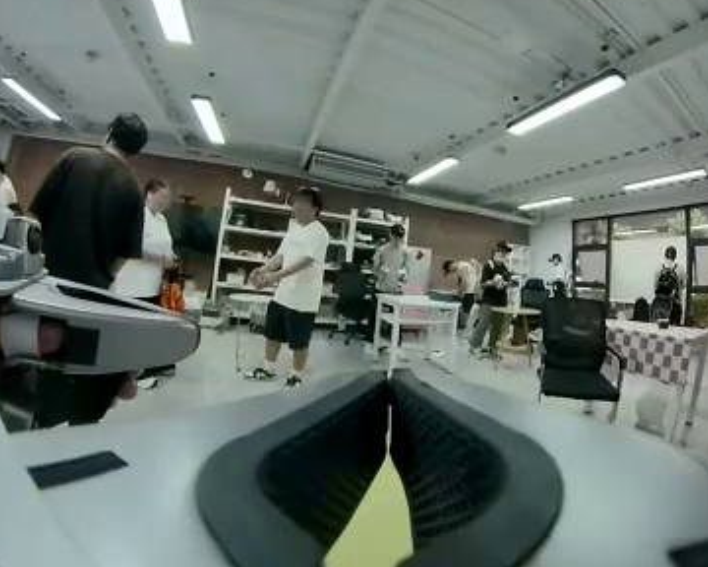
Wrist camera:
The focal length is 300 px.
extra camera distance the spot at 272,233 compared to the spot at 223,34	7.7 ft
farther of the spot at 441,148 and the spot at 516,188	The spot at 516,188
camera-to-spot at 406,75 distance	7.4 ft
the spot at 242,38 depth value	6.5 ft
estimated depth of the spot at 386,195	16.4 ft
